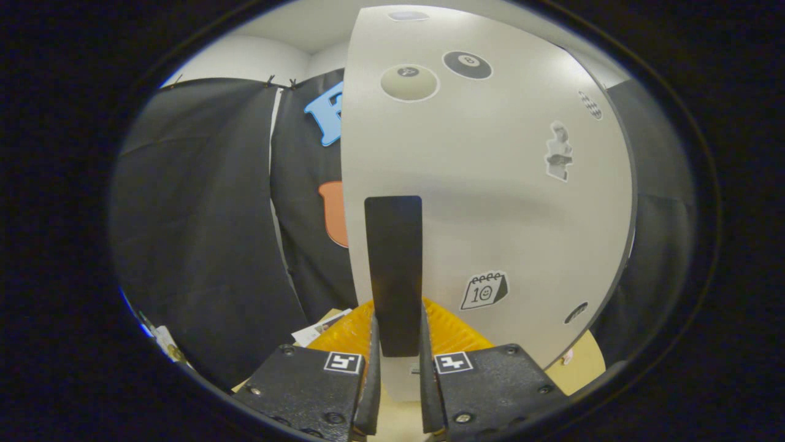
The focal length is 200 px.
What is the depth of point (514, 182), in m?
0.150
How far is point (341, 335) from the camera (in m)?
0.091
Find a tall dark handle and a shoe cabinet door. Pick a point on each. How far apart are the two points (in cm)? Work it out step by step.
Tall dark handle: at (394, 273), depth ≈ 12.0 cm
Shoe cabinet door: at (490, 203), depth ≈ 15.4 cm
Offset in the image plane ≈ 9.8 cm
Depth offset = 15.4 − 12.0 = 3.4 cm
Distance = √(offset in the image plane² + depth offset²) = √(9.8² + 3.4²) = 10.4 cm
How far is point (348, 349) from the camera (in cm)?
7.8
